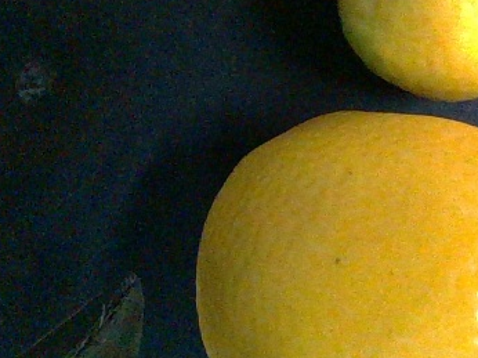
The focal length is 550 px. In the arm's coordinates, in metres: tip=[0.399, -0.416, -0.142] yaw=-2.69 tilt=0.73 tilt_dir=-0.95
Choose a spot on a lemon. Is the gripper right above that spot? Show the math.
Lemon: at (419, 299)
Where the gripper would land: (365, 297)
Gap right in the picture ≈ 0.009 m
Gap up in the picture ≈ 0.000 m
Picture right, in the arm's axes = (cos(yaw), sin(yaw)) = (cos(-2.69), sin(-2.69)) = (-0.900, -0.436)
Picture up, in the arm's axes = (-sin(yaw), cos(yaw)) = (0.436, -0.900)
Move = gap right · picture right + gap up · picture up = 0.009 · (-0.900, -0.436) + 0.000 · (0.436, -0.900) = (-0.008, -0.004) m
Target = tip + move = (0.399, -0.416) + (-0.008, -0.004) = (0.391, -0.420) m
Distance to move = √((-0.008)² + (-0.004)²) = 0.009 m
Lined up (within 0.02 m)? 0.009 < 0.02, so yes
